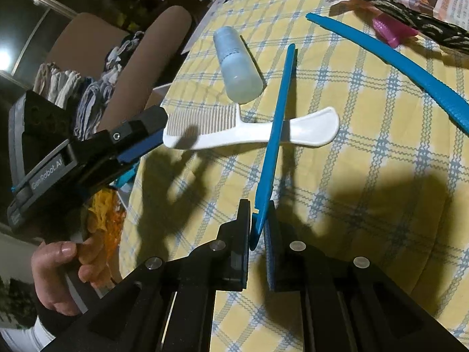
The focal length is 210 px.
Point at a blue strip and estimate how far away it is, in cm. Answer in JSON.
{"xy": [277, 116], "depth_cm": 13.8}
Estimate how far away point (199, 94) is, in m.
0.256
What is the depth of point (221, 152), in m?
0.194
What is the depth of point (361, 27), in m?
0.148
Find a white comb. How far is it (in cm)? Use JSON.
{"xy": [247, 129], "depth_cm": 15.4}
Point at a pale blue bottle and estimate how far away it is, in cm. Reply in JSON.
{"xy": [238, 69], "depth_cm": 17.9}
